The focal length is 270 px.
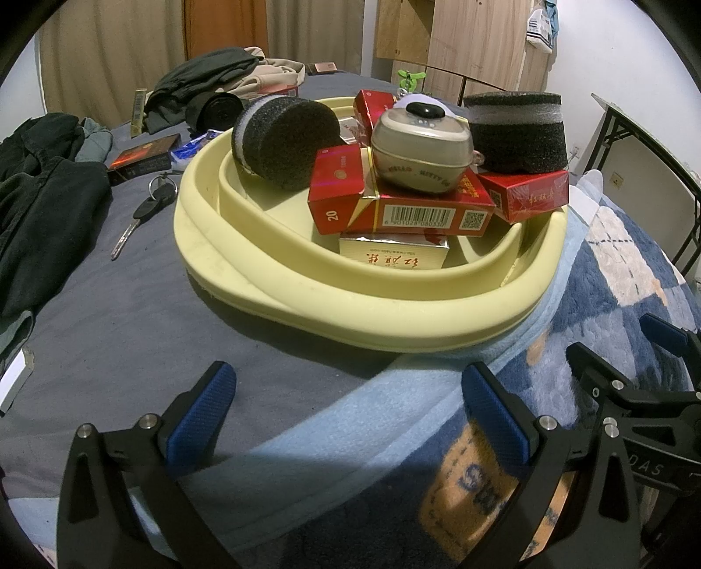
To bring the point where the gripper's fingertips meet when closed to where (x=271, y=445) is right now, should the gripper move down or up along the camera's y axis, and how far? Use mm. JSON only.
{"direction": "down", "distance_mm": 18}

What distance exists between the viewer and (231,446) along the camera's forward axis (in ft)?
0.282

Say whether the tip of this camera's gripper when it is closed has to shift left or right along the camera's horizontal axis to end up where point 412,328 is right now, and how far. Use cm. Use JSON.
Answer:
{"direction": "right", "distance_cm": 2.1}

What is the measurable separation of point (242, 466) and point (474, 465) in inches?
3.46

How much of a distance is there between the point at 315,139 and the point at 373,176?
0.073m

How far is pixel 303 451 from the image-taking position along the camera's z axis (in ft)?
0.256

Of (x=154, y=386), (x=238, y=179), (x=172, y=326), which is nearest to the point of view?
(x=154, y=386)

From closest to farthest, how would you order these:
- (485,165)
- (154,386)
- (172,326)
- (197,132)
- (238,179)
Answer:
(154,386)
(172,326)
(485,165)
(238,179)
(197,132)

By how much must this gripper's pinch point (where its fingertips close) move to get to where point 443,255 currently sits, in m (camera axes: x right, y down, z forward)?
(0.049, -0.052, 0.000)

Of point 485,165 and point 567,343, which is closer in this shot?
point 567,343

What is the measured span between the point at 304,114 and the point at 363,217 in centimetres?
9.0

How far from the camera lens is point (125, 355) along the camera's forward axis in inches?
4.17

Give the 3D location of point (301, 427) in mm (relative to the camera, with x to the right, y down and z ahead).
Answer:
(-16, 47, 83)

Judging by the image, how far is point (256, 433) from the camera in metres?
0.091

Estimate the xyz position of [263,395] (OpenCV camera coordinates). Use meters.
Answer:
(-0.034, 0.044, 0.101)

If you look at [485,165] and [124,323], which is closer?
[124,323]

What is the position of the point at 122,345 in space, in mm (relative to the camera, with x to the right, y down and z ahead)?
(-124, 32, 109)

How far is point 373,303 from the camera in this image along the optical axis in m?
0.087

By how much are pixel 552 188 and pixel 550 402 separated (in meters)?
0.119

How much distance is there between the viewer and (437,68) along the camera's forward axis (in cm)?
130.9

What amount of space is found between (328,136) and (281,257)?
0.106m

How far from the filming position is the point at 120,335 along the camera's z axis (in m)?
0.113

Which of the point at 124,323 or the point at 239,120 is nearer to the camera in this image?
the point at 124,323

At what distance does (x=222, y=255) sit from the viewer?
0.345ft

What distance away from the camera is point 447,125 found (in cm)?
9.2

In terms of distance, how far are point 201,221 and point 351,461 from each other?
0.125 metres

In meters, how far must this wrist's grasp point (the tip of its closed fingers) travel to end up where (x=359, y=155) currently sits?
0.109
